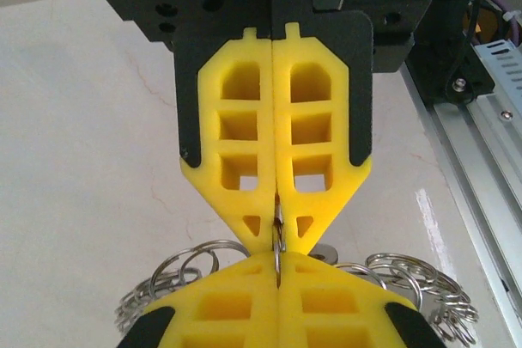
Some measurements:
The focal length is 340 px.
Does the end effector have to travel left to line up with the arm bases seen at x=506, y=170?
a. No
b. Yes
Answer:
a
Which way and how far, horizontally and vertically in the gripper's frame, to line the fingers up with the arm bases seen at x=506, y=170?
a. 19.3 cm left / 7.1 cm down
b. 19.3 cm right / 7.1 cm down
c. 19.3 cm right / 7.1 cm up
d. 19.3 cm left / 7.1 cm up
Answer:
b
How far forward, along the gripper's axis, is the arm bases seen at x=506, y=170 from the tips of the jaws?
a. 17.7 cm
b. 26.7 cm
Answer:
a
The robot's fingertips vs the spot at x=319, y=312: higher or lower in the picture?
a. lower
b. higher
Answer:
b
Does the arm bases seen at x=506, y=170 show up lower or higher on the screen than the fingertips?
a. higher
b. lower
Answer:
a
